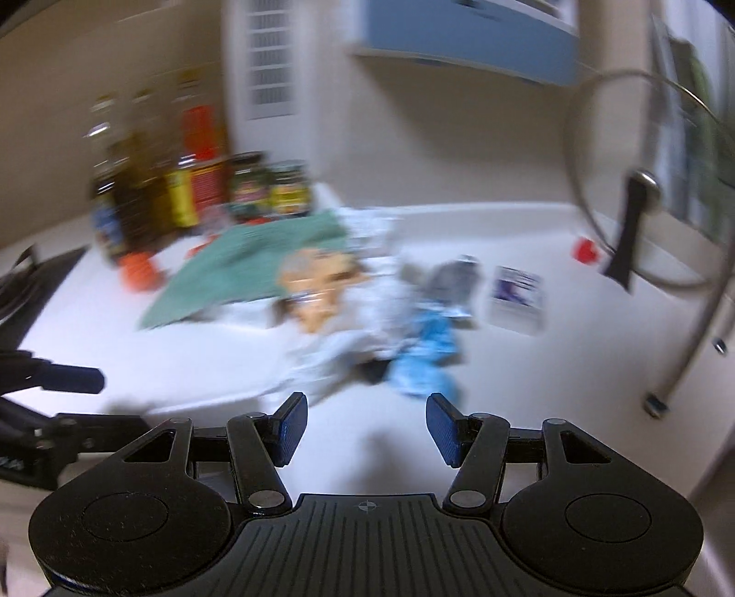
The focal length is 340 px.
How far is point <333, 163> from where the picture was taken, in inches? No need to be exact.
17 inches.
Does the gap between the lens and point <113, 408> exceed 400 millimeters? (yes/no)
No.
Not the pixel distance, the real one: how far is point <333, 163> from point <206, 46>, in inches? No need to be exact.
14 inches.
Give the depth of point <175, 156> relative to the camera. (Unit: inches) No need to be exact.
18 inches.
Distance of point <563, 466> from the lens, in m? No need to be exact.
0.06 meters.
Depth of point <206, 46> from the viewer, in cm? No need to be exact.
42 centimeters.
